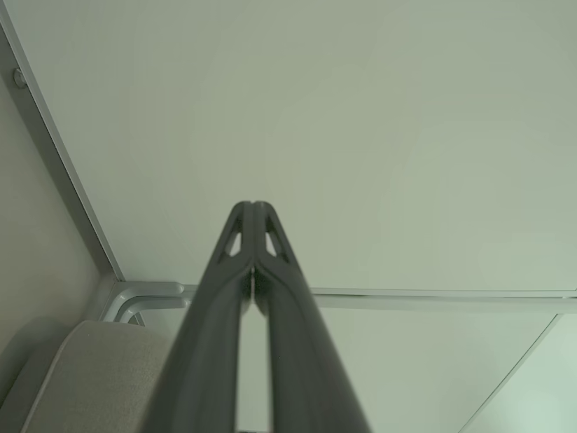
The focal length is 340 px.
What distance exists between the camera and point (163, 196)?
0.69 metres

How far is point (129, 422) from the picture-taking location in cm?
50.3

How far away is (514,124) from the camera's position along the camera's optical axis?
1.898 ft

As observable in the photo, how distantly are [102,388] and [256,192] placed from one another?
0.43 m

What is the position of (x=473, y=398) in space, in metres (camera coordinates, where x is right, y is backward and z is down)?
(0.581, -1.177, 0.573)

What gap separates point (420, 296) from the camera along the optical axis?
2.881ft

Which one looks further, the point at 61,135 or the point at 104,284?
the point at 104,284

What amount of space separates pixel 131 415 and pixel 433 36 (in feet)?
2.35

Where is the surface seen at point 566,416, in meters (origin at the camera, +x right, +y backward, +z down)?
(0.915, -1.238, 0.661)

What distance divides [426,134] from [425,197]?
0.14 m

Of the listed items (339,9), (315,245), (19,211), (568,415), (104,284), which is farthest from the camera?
(568,415)

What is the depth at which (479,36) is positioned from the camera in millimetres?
490

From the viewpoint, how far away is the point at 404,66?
520mm

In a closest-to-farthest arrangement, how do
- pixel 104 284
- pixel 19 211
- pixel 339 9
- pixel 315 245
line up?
pixel 339 9 < pixel 19 211 < pixel 315 245 < pixel 104 284

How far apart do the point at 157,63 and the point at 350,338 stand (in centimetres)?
83.0

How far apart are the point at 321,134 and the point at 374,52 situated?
152 millimetres

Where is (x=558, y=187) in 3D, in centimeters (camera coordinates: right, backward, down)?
(48.2, -66.1, -5.3)

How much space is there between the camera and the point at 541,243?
758mm

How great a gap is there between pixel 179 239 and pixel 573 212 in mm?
791

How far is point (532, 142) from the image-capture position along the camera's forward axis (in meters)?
0.60

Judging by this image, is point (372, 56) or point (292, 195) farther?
point (292, 195)

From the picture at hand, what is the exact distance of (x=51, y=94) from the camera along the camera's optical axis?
53.3cm
